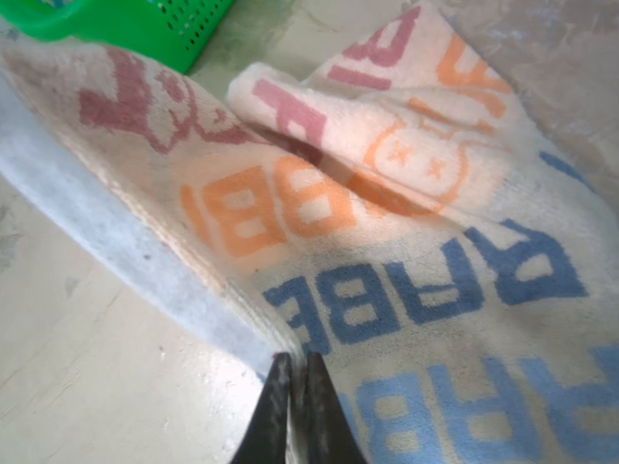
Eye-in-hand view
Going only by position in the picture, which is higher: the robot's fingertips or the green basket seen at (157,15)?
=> the green basket seen at (157,15)
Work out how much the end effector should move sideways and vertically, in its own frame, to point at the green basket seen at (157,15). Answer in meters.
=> 0.100 left and 0.119 up
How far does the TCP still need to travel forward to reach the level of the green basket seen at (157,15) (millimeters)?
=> 181
